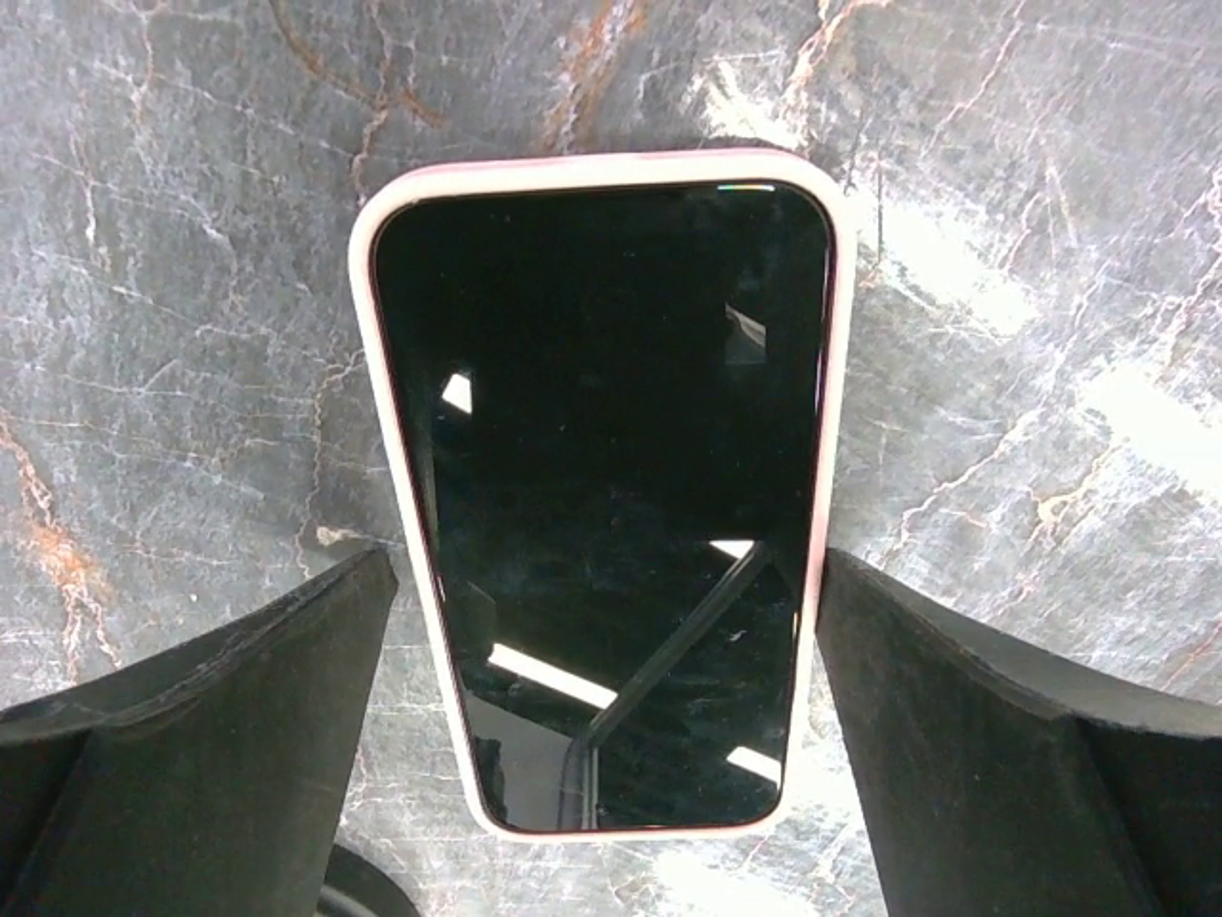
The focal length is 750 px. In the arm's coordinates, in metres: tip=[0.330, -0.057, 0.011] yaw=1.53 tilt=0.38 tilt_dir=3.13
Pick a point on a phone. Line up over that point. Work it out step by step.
Phone: pixel (604, 339)
Where the gripper would land: (598, 564)
Offset right in the image ≈ 0.002 m
Offset up in the image ≈ 0.049 m
Image right, in the arm's axes = (cos(yaw), sin(yaw)) = (cos(1.53), sin(1.53)) = (0.041, 0.999)
Image up, in the arm's axes = (-sin(yaw), cos(yaw)) = (-0.999, 0.041)
Move = offset right × image right + offset up × image up = 0.002 × (0.041, 0.999) + 0.049 × (-0.999, 0.041) = (-0.049, 0.004) m
Target = tip + move = (0.330, -0.057) + (-0.049, 0.004) = (0.281, -0.053) m
Distance to move = √((-0.049)² + 0.004²) = 0.049 m
Already lined up (within 0.02 m)? 0.049 ≥ 0.02, so no
